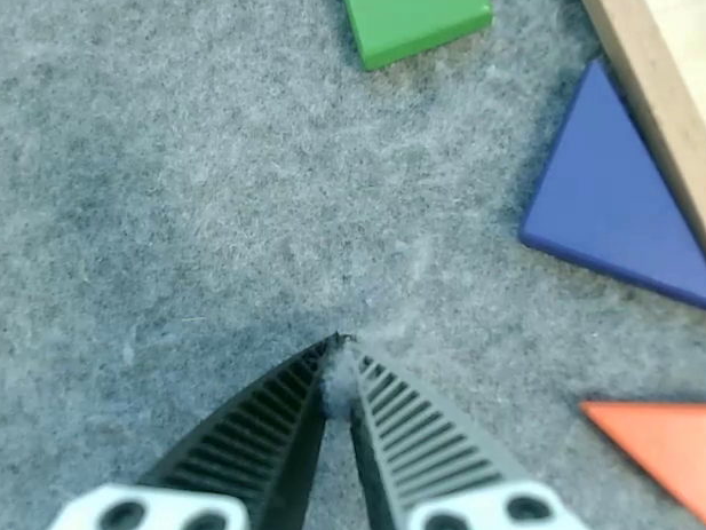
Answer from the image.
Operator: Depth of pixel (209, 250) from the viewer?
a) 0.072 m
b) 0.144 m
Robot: b
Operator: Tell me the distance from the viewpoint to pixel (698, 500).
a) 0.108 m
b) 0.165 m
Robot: a
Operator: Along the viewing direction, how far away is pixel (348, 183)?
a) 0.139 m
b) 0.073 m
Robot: a
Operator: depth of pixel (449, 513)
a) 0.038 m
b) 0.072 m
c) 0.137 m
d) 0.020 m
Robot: b
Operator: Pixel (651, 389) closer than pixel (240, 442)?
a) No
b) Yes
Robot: a
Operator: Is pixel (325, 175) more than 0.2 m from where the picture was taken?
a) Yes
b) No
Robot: b
